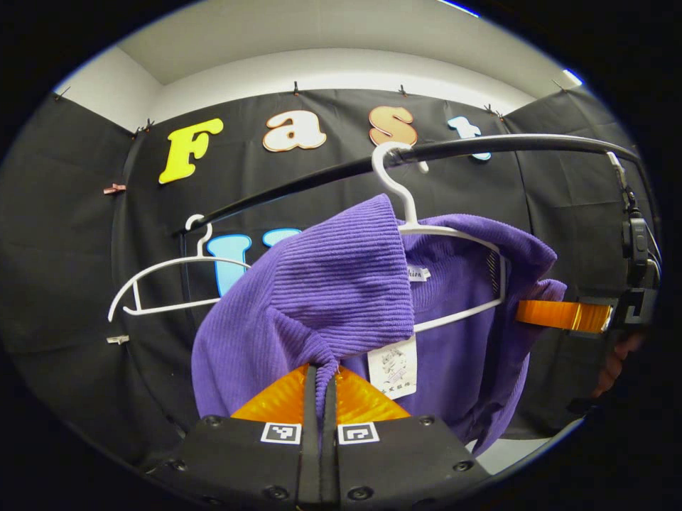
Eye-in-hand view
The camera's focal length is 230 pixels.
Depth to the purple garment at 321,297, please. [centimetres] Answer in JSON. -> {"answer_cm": 12.8}
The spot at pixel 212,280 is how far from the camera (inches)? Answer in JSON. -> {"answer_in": 26.5}
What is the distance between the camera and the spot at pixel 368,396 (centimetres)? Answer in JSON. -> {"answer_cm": 9.5}
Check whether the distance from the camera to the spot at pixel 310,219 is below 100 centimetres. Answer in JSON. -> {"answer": true}
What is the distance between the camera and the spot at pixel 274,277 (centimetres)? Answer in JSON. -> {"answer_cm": 13.3}
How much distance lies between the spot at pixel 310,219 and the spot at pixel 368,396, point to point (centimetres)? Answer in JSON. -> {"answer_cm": 67.3}
